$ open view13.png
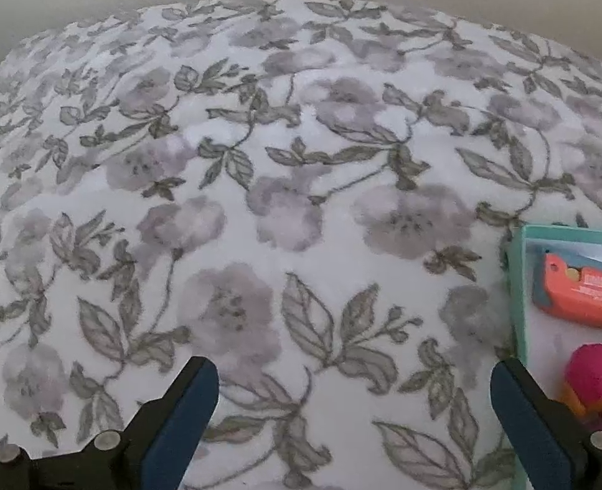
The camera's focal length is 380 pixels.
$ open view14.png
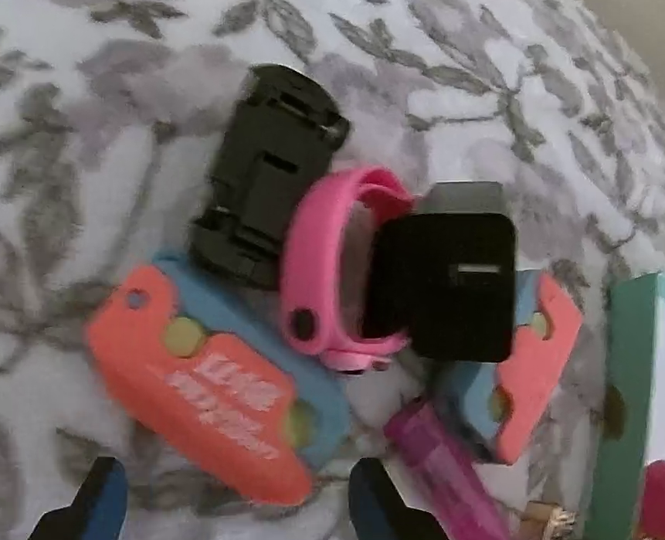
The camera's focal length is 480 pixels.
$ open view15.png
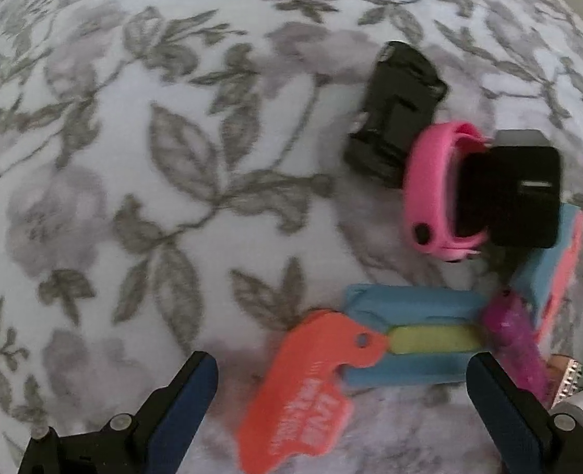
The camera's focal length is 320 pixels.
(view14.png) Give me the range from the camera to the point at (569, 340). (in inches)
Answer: 4.9
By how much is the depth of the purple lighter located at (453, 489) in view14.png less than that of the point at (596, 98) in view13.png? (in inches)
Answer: 6.9
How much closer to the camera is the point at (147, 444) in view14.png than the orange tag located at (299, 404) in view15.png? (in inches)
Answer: 0.8
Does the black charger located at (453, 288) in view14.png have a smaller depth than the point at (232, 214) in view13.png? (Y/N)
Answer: Y
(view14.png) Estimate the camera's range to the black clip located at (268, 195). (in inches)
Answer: 3.7
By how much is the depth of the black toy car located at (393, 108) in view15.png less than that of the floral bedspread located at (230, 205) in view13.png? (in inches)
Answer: 5.1
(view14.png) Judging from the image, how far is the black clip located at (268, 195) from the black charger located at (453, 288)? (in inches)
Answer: 1.6
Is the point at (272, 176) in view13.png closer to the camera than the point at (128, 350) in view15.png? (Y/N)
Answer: N
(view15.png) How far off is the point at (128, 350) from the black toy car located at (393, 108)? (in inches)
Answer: 6.7
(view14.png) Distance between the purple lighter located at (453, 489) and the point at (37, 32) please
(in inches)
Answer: 6.6
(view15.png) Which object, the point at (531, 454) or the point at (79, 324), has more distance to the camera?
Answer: point at (79, 324)
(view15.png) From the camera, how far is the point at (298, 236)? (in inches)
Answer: 5.9
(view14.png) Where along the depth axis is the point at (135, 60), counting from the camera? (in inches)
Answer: 4.5
